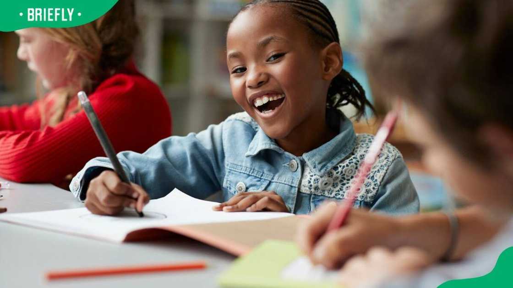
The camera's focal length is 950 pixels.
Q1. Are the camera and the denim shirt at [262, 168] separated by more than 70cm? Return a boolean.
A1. True

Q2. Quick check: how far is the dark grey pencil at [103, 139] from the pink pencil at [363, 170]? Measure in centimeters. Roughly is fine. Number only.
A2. 35

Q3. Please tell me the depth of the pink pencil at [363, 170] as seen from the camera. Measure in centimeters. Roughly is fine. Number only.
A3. 98

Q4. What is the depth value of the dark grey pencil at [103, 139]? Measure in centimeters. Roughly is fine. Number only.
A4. 116

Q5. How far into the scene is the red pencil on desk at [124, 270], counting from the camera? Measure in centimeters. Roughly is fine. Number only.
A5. 95

